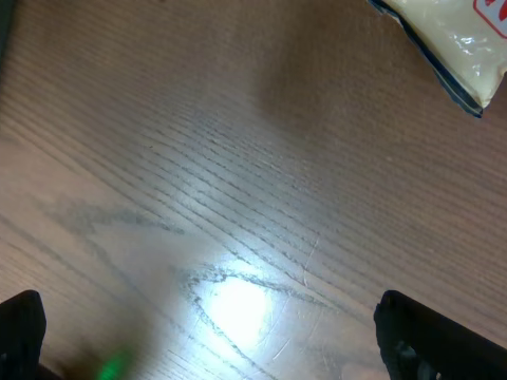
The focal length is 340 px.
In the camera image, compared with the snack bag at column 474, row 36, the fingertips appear lower.
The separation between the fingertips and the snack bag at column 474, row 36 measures 14.4 centimeters.
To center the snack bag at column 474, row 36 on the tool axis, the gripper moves 10.4 centimeters to the right and 6.8 centimeters up.
